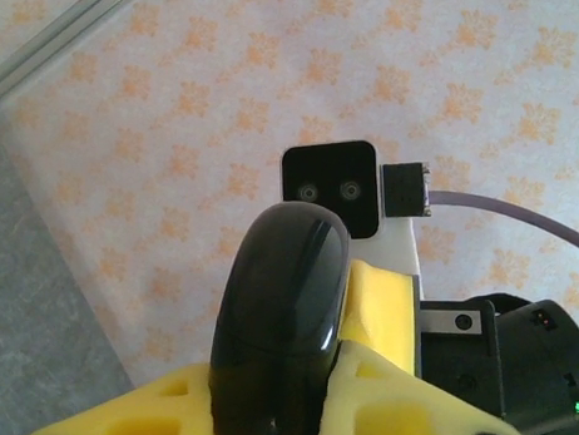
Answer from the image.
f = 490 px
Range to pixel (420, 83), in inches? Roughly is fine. 26 inches
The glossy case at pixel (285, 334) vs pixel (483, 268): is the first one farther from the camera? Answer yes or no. No
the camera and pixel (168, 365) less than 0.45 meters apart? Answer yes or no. No
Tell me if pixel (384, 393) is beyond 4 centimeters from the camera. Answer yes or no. Yes
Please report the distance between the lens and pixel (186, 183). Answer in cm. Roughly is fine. 72 centimeters
